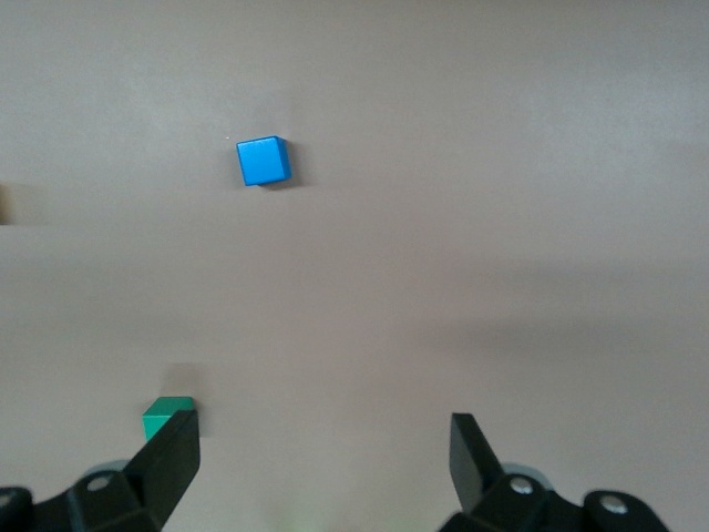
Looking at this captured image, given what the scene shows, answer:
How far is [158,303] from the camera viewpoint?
585 mm

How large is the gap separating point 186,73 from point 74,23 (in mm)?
142

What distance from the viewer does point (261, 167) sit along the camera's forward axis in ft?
1.62

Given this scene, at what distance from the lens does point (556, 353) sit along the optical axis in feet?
1.93

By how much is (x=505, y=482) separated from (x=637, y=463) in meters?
0.68

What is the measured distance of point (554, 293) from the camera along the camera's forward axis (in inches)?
22.40

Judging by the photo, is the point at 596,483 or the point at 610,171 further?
the point at 596,483

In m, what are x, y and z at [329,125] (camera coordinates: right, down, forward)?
(-0.034, -0.175, 0.528)

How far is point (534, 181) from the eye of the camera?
1.764 feet

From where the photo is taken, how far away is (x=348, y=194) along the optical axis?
547 millimetres

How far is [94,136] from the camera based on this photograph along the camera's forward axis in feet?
1.76

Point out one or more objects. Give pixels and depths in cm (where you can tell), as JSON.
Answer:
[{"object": "blue block", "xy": [265, 162], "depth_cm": 49.2}, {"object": "green cube", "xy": [166, 416]}]

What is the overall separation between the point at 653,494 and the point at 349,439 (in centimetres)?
46.1

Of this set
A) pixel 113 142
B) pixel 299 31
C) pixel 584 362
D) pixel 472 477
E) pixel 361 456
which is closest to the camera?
pixel 472 477

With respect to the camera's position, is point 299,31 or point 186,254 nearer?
point 299,31

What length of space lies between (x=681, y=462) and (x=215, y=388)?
0.69m

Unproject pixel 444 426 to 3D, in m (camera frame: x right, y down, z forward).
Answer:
(0.126, 0.229, 0.617)

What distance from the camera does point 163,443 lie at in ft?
0.41
